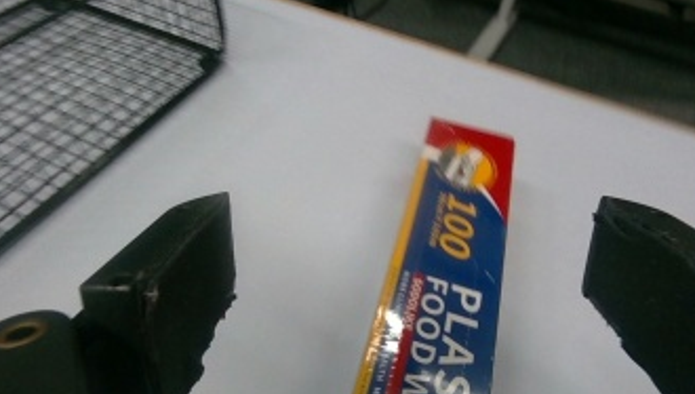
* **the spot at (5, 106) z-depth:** 34.0 cm
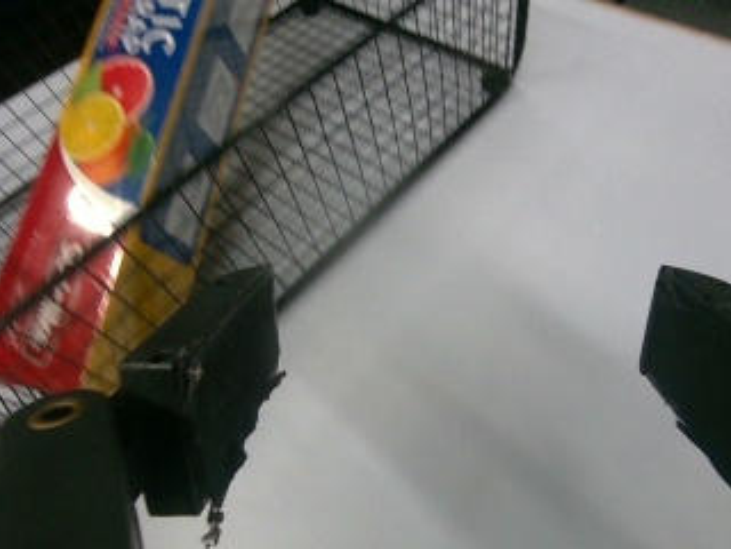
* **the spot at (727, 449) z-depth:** 7.0 cm
